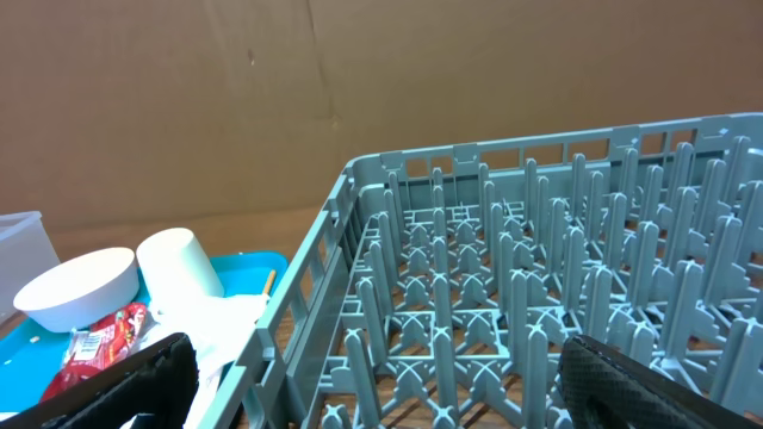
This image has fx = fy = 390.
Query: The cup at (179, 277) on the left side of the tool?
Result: yes
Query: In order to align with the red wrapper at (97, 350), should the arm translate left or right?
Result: left
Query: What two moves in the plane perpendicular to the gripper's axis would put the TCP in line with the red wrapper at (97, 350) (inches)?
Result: 10.6 to the left / 7.9 down
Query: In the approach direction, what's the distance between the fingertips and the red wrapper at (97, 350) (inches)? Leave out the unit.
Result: 8.0
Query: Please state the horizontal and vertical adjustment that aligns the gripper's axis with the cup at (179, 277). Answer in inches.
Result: 8.2 to the left / 6.1 down
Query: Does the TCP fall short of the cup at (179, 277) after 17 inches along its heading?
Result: no
